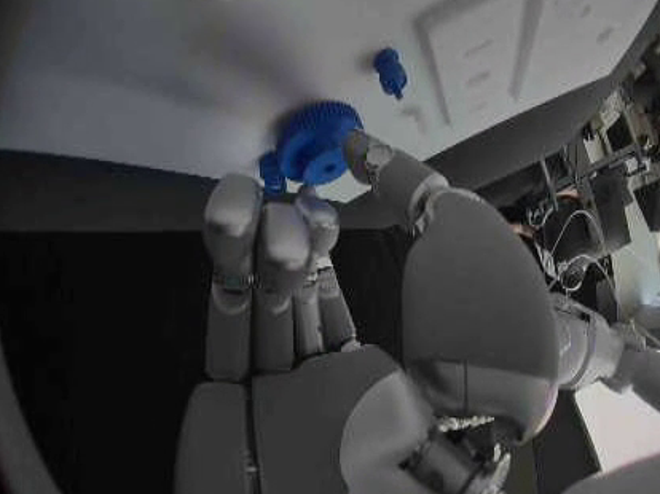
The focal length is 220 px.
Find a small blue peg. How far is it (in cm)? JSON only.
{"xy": [392, 70], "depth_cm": 9.3}
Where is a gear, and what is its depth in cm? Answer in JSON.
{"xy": [314, 141], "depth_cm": 12.2}
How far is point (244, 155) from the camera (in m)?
0.13
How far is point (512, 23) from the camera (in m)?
0.08
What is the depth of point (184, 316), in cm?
37.4
